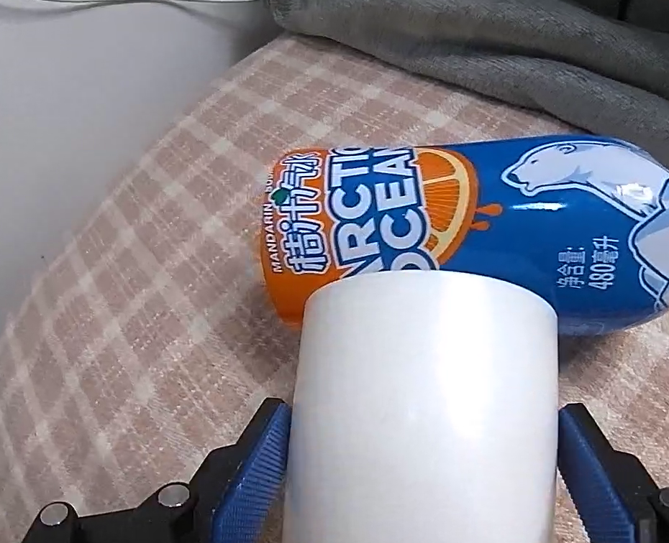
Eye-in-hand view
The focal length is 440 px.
Which one is deeper in the image, the point at (111, 452) or the point at (455, 105)?
the point at (455, 105)
Is the spot seen at (129, 336) nearer to the point the photo was taken from than the white cup seen at (421, 472)? Write 1 for yes and 0 for no.
0
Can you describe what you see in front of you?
I see a smooth white cylindrical object between my gripper's blue-padded fingers. Behind it, a blue and orange Arctic Ocean drink with a polar bear on it lies on its side on a pinkish-beige checked fabric surface. There is some dark grey fabric at the top and a pale plain area at the upper left.
Could you figure out which of the spot seen at (633, 56) and the point at (275, 85) is farther away?
the point at (275, 85)
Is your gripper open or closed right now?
My gripper is partly open, with its fingers on either side of a white object.
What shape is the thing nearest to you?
It is roughly cylindrical, with smooth sides and a rounded top edge.
